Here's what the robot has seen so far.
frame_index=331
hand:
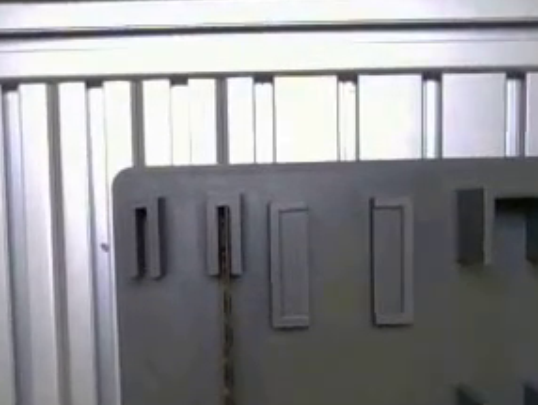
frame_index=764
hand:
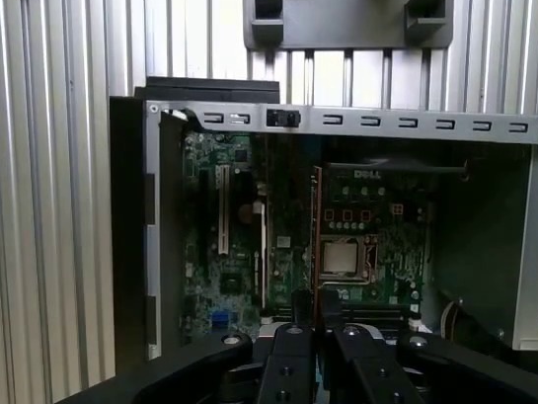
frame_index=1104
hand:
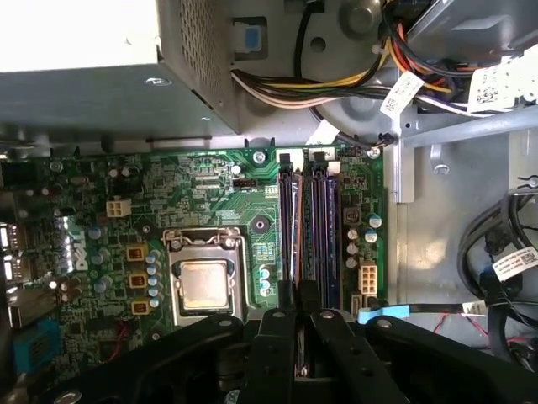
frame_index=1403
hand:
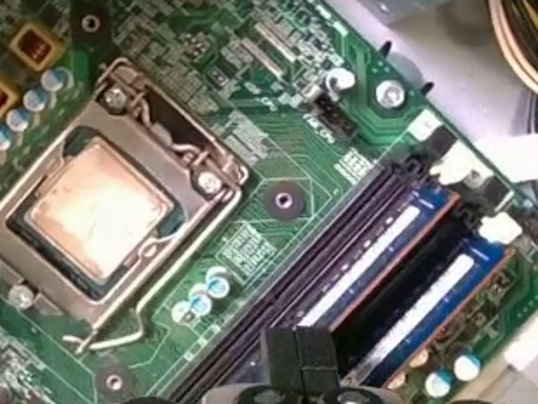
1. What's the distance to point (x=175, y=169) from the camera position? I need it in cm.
19.4
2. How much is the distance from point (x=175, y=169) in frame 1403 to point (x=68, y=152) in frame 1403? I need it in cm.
3.0
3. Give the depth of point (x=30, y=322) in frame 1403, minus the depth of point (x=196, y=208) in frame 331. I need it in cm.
-13.8
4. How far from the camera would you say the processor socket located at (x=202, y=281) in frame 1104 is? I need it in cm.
21.7
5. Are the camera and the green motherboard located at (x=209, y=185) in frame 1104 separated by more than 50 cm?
nope
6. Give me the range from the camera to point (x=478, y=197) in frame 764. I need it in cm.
30.6
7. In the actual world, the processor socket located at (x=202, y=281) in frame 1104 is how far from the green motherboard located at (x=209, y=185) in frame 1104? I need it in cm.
6.3
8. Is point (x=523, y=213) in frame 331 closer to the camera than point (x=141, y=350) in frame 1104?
nope
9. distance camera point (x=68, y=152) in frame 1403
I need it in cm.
19.2
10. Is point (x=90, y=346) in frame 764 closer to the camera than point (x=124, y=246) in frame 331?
nope
